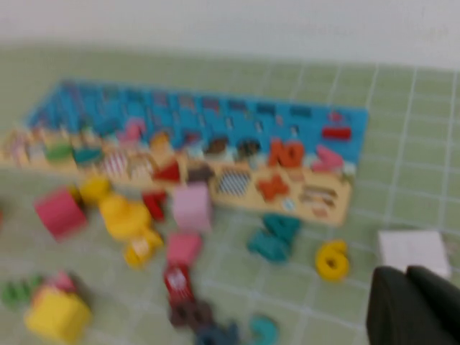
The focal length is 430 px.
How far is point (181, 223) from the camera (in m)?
0.449
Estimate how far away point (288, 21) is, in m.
0.602
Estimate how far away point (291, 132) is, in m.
0.532
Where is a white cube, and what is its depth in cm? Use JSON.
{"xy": [413, 249], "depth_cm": 38.8}
